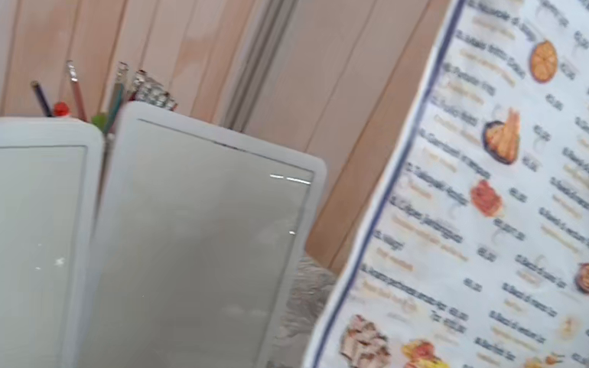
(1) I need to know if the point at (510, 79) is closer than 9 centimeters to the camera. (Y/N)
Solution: N
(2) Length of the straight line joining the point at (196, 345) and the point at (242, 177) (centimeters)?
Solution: approx 12.5 centimeters
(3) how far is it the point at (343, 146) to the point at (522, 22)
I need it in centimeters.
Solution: Roughly 63.0 centimeters.
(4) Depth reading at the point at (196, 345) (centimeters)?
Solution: I'd say 37.7 centimeters.
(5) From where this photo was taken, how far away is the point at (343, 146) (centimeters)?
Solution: The depth is 83.2 centimeters.
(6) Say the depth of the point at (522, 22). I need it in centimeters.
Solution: The depth is 20.2 centimeters.
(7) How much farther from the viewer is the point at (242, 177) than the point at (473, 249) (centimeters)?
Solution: By about 15.1 centimeters.
